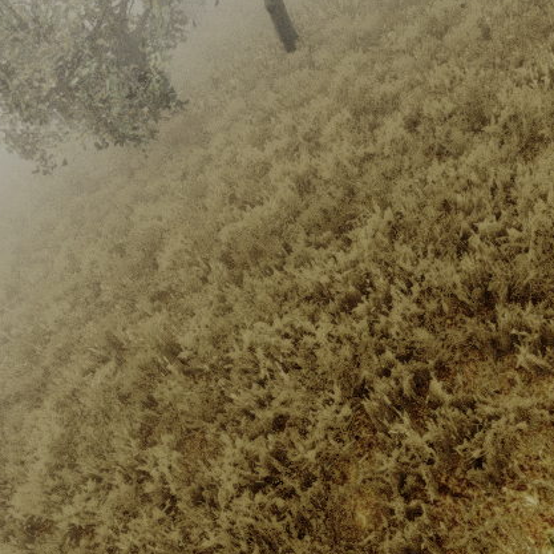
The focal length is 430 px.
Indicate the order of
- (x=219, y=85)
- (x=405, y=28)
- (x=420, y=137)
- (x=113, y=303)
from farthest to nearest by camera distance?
(x=219, y=85) > (x=405, y=28) > (x=113, y=303) > (x=420, y=137)

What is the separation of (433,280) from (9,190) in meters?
23.4

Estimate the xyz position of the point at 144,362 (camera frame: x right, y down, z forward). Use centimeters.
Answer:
(-151, 97, 470)

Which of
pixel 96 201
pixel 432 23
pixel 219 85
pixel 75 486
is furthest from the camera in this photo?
pixel 219 85

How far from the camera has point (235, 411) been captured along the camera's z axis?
3.97 meters

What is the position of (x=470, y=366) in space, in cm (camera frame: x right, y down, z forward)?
(150, 70, 338)

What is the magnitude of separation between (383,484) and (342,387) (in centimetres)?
76

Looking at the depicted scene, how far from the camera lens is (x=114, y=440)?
13.9ft

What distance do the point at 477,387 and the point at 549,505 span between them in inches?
34.7

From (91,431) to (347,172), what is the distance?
4.41 metres

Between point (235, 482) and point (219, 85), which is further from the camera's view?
point (219, 85)

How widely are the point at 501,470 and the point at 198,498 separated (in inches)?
95.6

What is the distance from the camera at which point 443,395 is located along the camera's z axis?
3.10m

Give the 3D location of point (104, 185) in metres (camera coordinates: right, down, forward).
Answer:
(-4.92, -2.58, 11.90)

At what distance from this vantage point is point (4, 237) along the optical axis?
14.2m

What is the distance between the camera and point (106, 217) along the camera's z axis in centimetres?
875

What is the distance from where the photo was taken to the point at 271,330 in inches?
157

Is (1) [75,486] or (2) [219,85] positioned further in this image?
(2) [219,85]

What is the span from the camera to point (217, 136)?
342 inches

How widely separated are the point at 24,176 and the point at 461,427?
25540 mm

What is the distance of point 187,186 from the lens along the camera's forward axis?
8371mm

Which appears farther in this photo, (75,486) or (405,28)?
(405,28)

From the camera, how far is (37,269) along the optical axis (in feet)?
32.4
